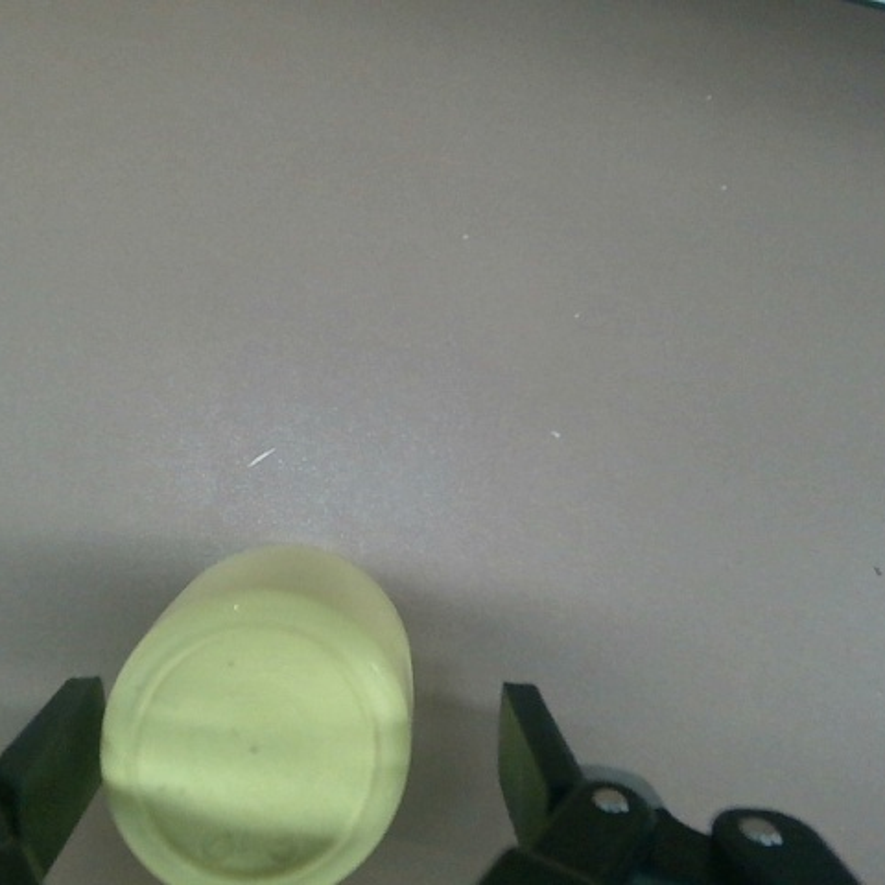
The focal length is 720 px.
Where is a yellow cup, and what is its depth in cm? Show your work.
Pixel: (260, 708)
Edges: (106, 715), (410, 715)
Apparent span = 410 - 106 = 304 px
Real span ≈ 5.7 cm
Distance = focal length × real span / apparent span = 720 × 5.7 / 304 = 13.5 cm
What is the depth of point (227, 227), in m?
0.229
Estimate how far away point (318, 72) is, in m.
0.240
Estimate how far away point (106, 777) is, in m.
0.130
